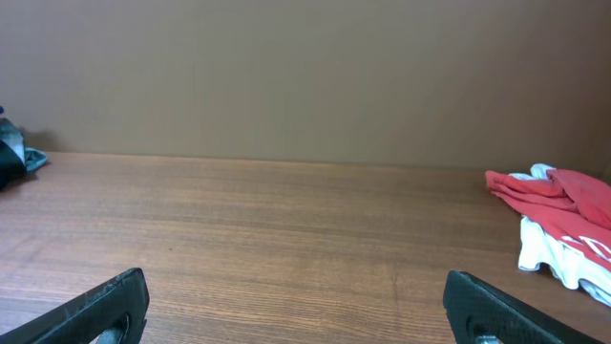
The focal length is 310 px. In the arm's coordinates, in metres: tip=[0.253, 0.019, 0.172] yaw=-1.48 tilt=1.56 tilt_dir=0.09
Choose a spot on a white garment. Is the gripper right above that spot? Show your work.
White garment: pixel (576, 270)
Going straight down, the gripper lands: below the image
Offset right in the image ≈ 0.303 m
Offset up in the image ≈ 0.192 m
Image right, in the arm's axes = (cos(yaw), sin(yaw)) = (cos(-1.48), sin(-1.48)) = (0.091, -0.996)
Image up, in the arm's axes = (-sin(yaw), cos(yaw)) = (0.996, 0.091)
Move = offset right × image right + offset up × image up = 0.303 × (0.091, -0.996) + 0.192 × (0.996, 0.091) = (0.219, -0.284) m
Goal = tip + move = (0.253, 0.019) + (0.219, -0.284) = (0.472, -0.265) m
Distance to move = √(0.219² + (-0.284)²) = 0.359 m
Lined up (within 0.02 m)? 0.359 ≥ 0.02, so no
